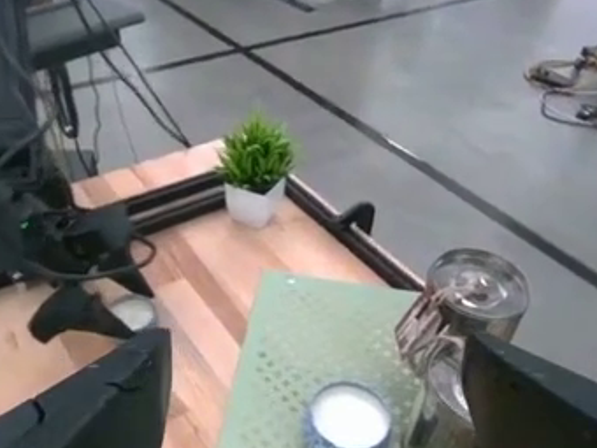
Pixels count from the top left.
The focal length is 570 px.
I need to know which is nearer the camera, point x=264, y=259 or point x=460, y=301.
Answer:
point x=460, y=301
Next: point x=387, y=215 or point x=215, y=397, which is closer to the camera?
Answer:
point x=215, y=397
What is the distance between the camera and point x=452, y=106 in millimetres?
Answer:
3234
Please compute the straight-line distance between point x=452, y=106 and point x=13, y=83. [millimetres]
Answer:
2935
